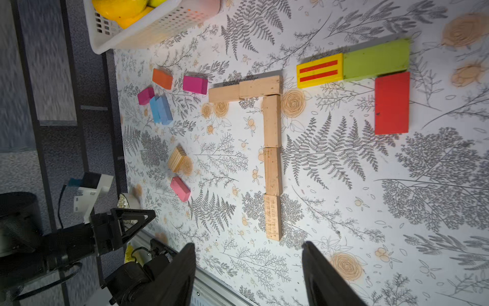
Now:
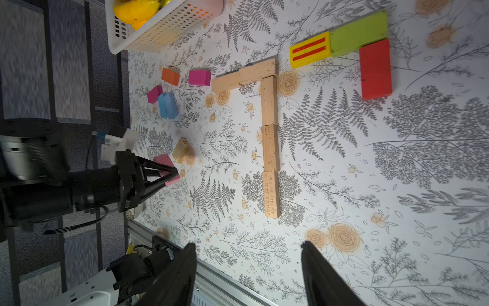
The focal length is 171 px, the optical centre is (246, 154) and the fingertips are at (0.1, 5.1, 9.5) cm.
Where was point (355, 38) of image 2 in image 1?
[371, 66]
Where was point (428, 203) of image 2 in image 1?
[434, 245]
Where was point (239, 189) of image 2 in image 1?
[239, 206]
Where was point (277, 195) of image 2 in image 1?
[279, 218]
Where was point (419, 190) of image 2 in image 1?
[427, 232]
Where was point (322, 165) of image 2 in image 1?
[327, 194]
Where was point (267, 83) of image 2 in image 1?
[270, 101]
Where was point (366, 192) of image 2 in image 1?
[372, 227]
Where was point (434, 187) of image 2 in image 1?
[442, 231]
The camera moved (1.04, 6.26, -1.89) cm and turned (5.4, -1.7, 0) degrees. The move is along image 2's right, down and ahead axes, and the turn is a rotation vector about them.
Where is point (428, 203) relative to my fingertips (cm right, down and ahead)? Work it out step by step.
Match in image 1: (434, 245)
Lens distortion: small
Corrected for the turn = (434, 245) rotated by (-5.4, 1.7, 0) degrees = (457, 271)
Disparity in y = 271 − 203 = 68 px
Pixels from centre = 271 − 154 = 117 px
Depth = (focal length × move down − pixels from centre × move ahead) ÷ disparity = (171 × 6.26 − 117 × (-1.89)) ÷ 68 = (1070.46 − (-221.13)) ÷ 68 = 1291.59 ÷ 68 = 19.0 cm
Right of the camera ≈ 20.2 cm
Down from the camera ≈ 5.1 cm
Offset = (right, down, depth) − fingertips = (20.2, 5.1, 19.0) − (0.1, 5.1, 9.5) = (20.1, 0.0, 9.5) cm
If I closed now, would that point be between the fingertips? no
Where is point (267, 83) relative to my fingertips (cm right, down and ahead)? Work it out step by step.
Match in image 1: (270, 101)
Lens distortion: small
Corrected for the turn = (270, 101) rotated by (-5.4, 1.7, 0) degrees = (275, 118)
Disparity in y = 118 − 83 = 35 px
Pixels from centre = 118 − 154 = -36 px
Depth = (focal length × move down − pixels from centre × move ahead) ÷ disparity = (171 × 6.26 − (-36) × (-1.89)) ÷ 35 = (1070.46 − 68.04) ÷ 35 = 1002.42 ÷ 35 = 28.6 cm
Right of the camera ≈ 3.5 cm
Down from the camera ≈ -11.1 cm
Offset = (right, down, depth) − fingertips = (3.5, -11.1, 28.6) − (0.1, 5.1, 9.5) = (3.4, -16.2, 19.1) cm
If I closed now, would that point be between the fingertips? no
